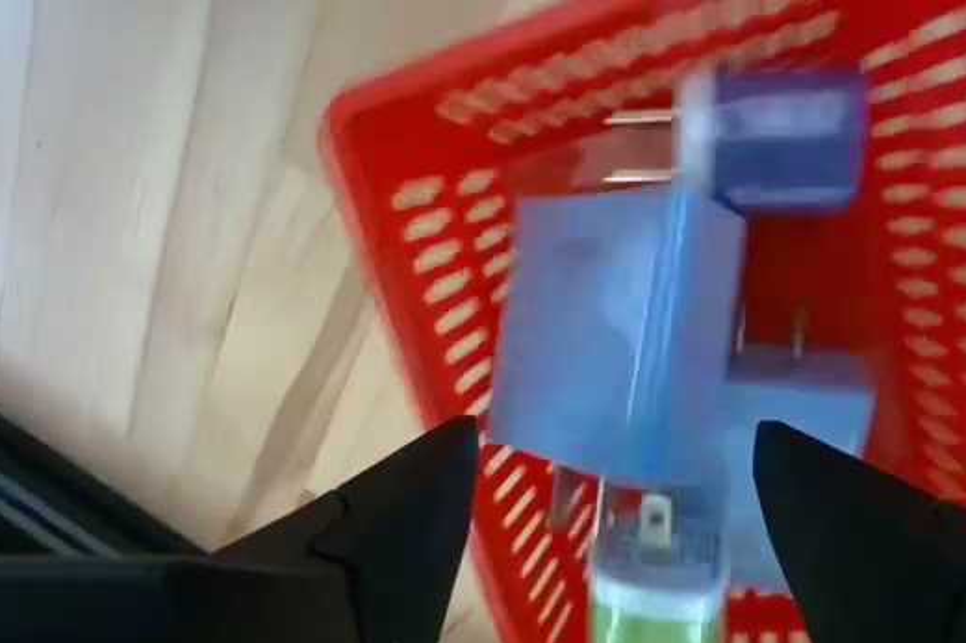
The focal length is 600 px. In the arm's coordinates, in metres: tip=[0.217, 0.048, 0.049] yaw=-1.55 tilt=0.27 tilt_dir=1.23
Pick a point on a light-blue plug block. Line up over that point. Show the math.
Light-blue plug block: at (612, 358)
Going straight down, the gripper lands at: (613, 444)
Offset right in the image ≈ -0.001 m
Offset up in the image ≈ 0.016 m
Image right, in the arm's axes = (cos(yaw), sin(yaw)) = (cos(-1.55), sin(-1.55)) = (0.021, -1.000)
Image up, in the arm's axes = (-sin(yaw), cos(yaw)) = (1.000, 0.021)
Move = offset right × image right + offset up × image up = -0.001 × (0.021, -1.000) + 0.016 × (1.000, 0.021) = (0.016, 0.001) m
Goal = tip + move = (0.217, 0.048) + (0.016, 0.001) = (0.233, 0.049) m
Length of the move = √(0.016² + 0.001²) = 0.016 m
Lined up already (within 0.02 m)? 0.016 < 0.02, so yes
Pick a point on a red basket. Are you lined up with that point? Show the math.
Red basket: at (916, 275)
Going straight down, the gripper lands at: (613, 444)
Offset right in the image ≈ 0.058 m
Offset up in the image ≈ 0.027 m
Image right, in the arm's axes = (cos(yaw), sin(yaw)) = (cos(-1.55), sin(-1.55)) = (0.021, -1.000)
Image up, in the arm's axes = (-sin(yaw), cos(yaw)) = (1.000, 0.021)
Move = offset right × image right + offset up × image up = 0.058 × (0.021, -1.000) + 0.027 × (1.000, 0.021) = (0.028, -0.057) m
Goal = tip + move = (0.217, 0.048) + (0.028, -0.057) = (0.245, -0.009) m
Length of the move = √(0.028² + (-0.057)²) = 0.064 m
Lined up (within 0.02 m)? 0.064 ≥ 0.02, so no
